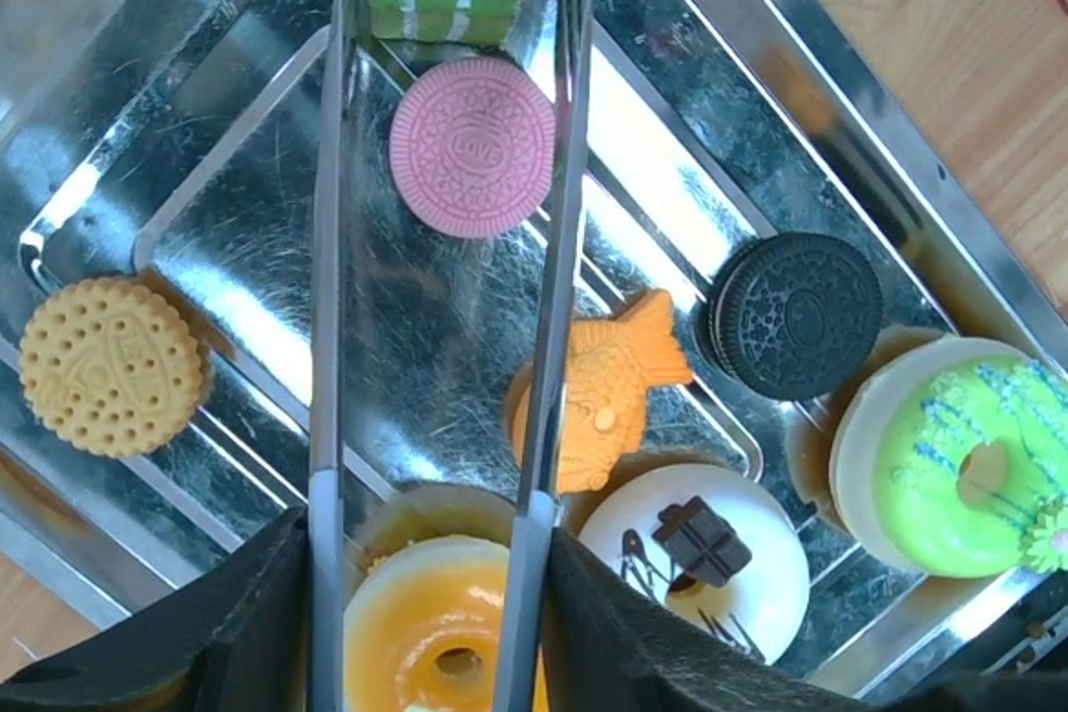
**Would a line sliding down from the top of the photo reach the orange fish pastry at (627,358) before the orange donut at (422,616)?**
yes

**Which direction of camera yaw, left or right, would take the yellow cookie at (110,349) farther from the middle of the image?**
right

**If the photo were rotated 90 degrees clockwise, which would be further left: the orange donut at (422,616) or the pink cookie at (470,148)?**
the orange donut

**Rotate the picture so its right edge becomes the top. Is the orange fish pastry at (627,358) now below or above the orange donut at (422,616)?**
above

